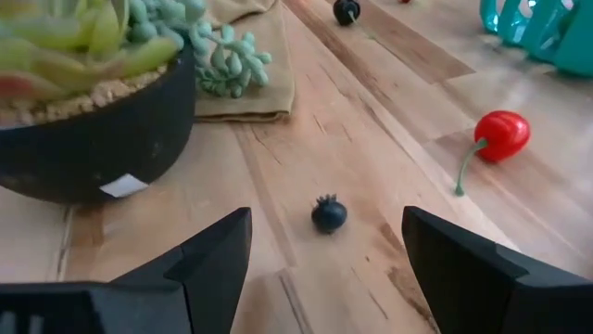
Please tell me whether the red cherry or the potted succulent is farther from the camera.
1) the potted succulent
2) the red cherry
2
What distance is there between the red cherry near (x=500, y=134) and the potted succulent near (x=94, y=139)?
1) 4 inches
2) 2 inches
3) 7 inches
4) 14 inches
3
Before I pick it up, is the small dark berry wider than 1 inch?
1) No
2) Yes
1
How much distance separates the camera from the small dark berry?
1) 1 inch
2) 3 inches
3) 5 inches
3
